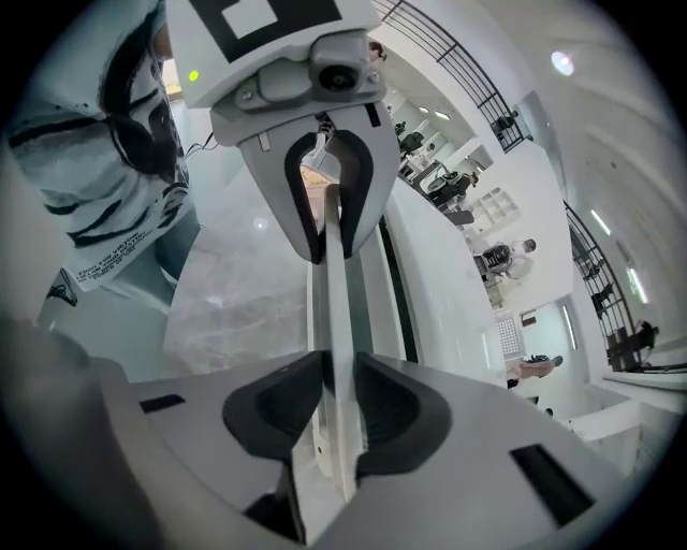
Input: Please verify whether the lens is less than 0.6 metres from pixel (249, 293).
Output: Yes
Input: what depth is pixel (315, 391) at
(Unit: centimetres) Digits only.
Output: 9.0
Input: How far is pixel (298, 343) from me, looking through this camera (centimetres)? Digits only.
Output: 30.1
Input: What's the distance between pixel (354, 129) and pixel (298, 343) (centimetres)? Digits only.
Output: 33.0
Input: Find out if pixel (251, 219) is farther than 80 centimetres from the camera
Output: No
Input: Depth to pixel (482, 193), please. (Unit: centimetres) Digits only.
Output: 310.4
